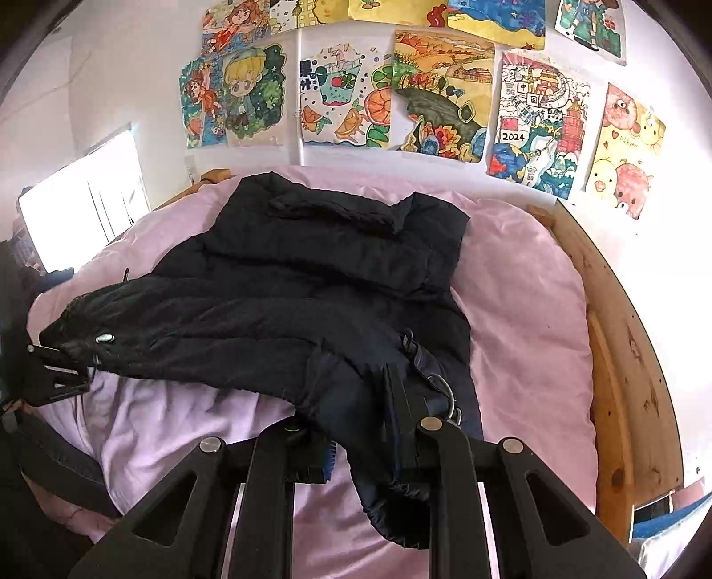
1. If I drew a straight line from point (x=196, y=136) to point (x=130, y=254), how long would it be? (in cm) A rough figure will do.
Around 67 centimeters
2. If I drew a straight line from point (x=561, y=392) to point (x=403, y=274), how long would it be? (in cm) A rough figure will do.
Around 28 centimeters
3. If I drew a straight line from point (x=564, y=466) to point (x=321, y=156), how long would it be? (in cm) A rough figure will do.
Around 88 centimeters
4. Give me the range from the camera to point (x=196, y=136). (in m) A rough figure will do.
Around 0.77 meters
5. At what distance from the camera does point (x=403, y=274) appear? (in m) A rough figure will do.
Around 0.39 meters
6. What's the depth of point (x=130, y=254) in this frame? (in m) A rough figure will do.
Around 0.39 meters
